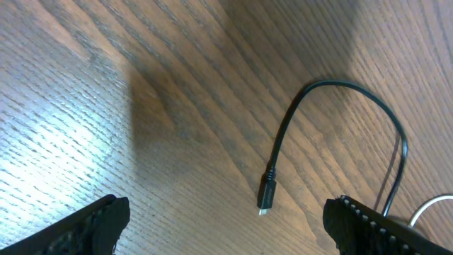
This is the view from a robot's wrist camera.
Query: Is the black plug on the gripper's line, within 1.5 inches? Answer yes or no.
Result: No.
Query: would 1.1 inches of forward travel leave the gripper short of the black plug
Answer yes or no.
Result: Yes.
